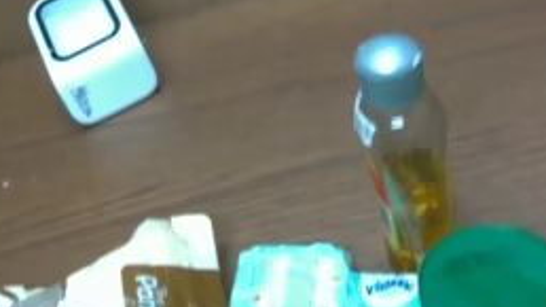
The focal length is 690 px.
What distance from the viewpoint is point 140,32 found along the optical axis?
2.425ft

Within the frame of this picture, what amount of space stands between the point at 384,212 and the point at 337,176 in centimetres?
11.6

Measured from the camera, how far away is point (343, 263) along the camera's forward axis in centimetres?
42.7

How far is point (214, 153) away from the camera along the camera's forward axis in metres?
0.57

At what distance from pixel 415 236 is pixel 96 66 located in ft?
1.12

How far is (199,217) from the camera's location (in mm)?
471

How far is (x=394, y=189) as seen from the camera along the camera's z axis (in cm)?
37.6

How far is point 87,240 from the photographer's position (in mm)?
536

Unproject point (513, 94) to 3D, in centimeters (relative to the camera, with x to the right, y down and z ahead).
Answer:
(17.1, -4.3, 52.8)

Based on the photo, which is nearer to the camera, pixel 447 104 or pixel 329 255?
pixel 329 255

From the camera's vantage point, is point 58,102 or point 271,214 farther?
point 58,102

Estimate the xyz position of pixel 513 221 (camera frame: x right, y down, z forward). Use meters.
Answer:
(0.146, 0.042, 0.451)

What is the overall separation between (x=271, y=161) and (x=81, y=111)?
0.659ft

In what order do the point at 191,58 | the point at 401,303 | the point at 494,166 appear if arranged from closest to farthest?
1. the point at 401,303
2. the point at 494,166
3. the point at 191,58

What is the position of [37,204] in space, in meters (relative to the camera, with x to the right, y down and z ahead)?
(-0.209, 0.045, 0.585)

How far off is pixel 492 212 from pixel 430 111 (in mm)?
135

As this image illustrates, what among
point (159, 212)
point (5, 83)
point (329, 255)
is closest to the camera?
point (329, 255)

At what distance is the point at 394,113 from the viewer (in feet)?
1.14

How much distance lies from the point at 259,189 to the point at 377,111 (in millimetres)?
194

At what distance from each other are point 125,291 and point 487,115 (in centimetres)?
28.6

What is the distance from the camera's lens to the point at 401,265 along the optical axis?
0.43 meters

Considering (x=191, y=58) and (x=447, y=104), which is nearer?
(x=447, y=104)

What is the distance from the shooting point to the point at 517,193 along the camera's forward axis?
0.47 meters
